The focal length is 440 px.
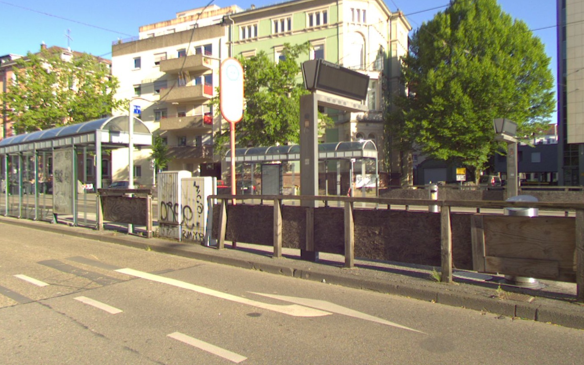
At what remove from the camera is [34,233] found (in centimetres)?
1187

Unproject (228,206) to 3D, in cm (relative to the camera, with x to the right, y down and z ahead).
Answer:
(-120, 43, 834)

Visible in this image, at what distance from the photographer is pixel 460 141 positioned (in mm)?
31751

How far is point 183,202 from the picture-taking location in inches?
358

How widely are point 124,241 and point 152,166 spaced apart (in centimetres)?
2884

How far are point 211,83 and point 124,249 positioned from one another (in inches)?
1327

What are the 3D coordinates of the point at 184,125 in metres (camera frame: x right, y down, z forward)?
(-9.97, -5.16, 40.73)

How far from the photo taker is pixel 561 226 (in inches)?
191

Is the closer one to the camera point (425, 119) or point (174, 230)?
point (174, 230)

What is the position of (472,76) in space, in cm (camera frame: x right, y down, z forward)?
(1138, -656, 2827)

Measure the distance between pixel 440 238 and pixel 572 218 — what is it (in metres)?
1.45

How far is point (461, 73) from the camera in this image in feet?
94.3

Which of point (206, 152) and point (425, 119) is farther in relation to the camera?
point (206, 152)

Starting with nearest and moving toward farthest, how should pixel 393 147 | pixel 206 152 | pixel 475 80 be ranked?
pixel 475 80 < pixel 393 147 < pixel 206 152

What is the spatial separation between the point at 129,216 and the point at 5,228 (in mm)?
5802

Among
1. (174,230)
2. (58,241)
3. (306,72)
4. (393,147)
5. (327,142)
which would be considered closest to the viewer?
(306,72)

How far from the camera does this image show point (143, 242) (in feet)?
30.5

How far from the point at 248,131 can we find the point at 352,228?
86.4 feet

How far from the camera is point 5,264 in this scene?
767cm

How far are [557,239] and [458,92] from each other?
2568 cm

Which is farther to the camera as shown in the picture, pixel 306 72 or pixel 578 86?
pixel 578 86

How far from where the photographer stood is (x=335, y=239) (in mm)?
6674

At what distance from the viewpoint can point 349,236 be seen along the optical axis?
6.45 meters
